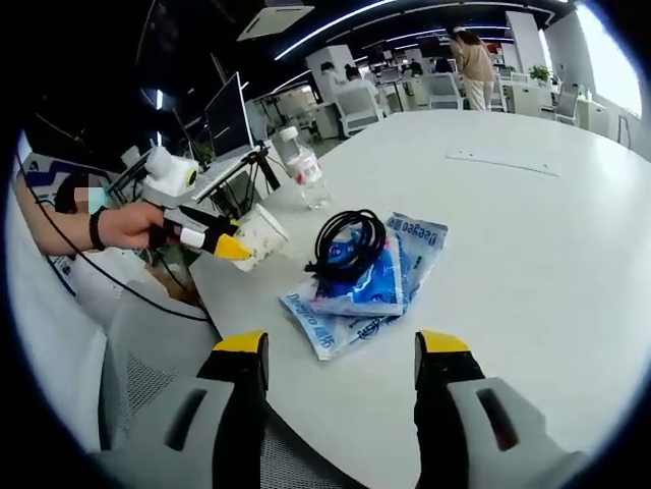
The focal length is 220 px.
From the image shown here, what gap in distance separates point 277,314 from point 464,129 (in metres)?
0.741

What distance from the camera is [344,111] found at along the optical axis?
221.8 centimetres

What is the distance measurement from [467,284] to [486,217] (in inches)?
5.04

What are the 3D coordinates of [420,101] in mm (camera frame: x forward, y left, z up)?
(4201, -2088, 3332)

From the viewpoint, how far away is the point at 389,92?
3.107 metres

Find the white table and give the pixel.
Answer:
[529, 234]

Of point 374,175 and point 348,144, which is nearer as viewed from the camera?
point 374,175

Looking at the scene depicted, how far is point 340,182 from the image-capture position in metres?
0.512

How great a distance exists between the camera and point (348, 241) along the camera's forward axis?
31.1cm

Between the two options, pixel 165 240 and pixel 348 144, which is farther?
pixel 348 144

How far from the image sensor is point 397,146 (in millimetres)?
591

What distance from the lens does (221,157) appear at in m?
0.692

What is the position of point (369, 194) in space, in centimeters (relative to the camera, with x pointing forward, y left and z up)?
(42.5, -7.0, 8.8)

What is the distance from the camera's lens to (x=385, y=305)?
20.0 centimetres

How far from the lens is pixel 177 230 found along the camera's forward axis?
219 millimetres

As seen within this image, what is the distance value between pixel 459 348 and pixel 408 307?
0.454ft

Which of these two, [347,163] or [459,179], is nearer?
[459,179]

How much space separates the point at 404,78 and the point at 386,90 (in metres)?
0.410
